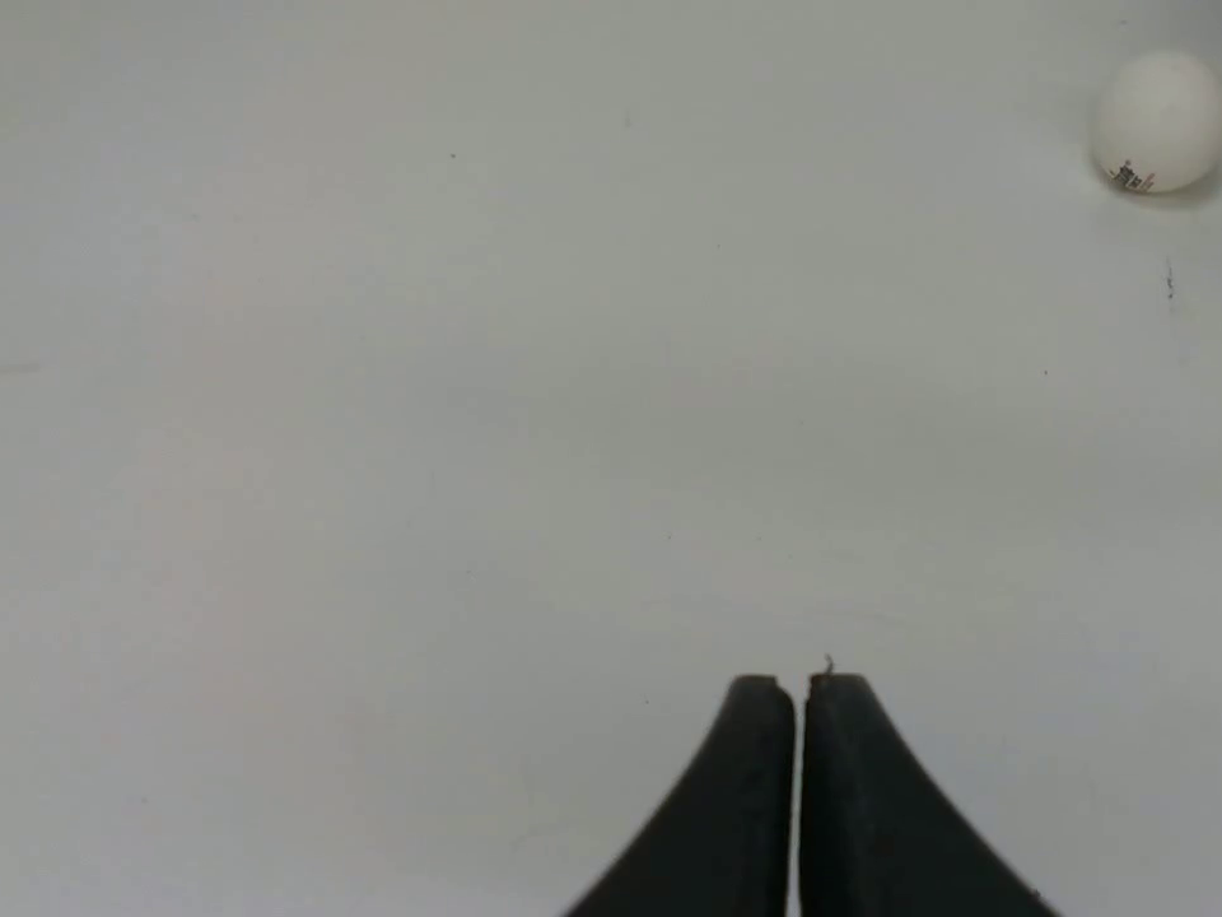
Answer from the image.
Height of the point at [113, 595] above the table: 0.0 cm
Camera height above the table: 21.5 cm
